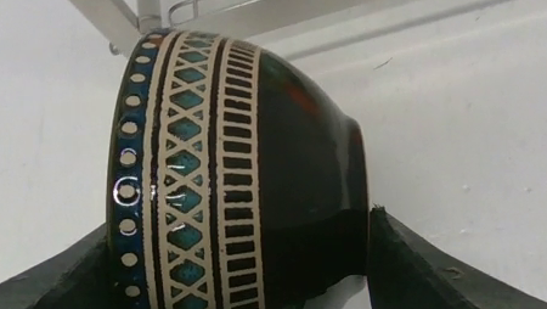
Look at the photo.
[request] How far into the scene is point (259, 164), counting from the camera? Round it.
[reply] Approximately 11 cm.
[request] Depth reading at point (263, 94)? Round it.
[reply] Around 12 cm.
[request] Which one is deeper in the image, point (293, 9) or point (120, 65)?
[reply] Point (120, 65) is the more distant one.
